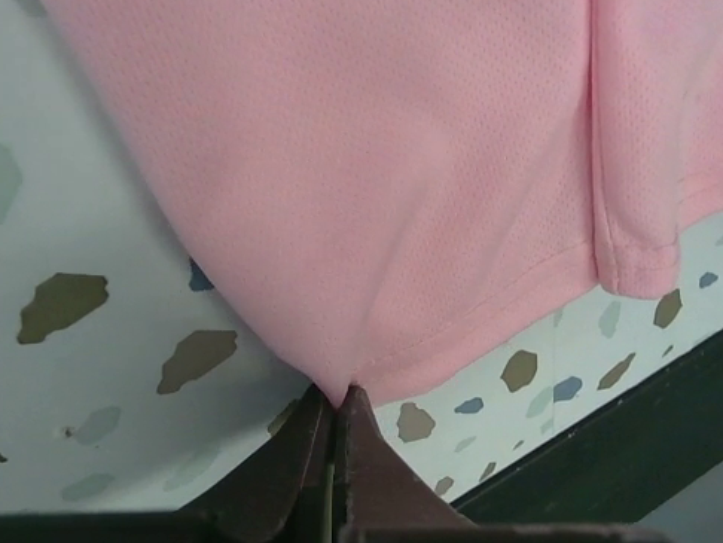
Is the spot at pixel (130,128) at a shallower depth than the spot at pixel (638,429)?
yes

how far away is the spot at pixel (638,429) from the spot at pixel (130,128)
Roughly 241 mm in a straight line.

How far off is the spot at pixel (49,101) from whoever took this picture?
About 93 mm.

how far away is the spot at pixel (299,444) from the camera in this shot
The depth is 100 mm.

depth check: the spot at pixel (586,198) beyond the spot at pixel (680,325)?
no

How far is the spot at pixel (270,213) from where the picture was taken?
Around 114 mm.

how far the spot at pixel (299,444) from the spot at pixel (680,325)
Around 187 mm, point to point.

